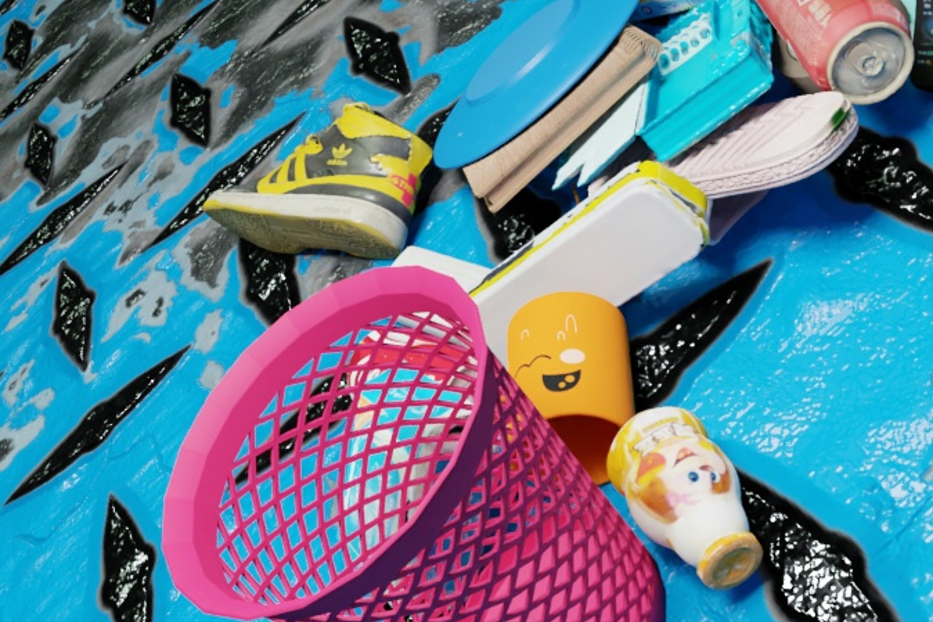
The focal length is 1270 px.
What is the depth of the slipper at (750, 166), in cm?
83.5
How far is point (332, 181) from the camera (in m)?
1.052
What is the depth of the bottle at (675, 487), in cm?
69.7
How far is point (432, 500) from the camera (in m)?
0.750
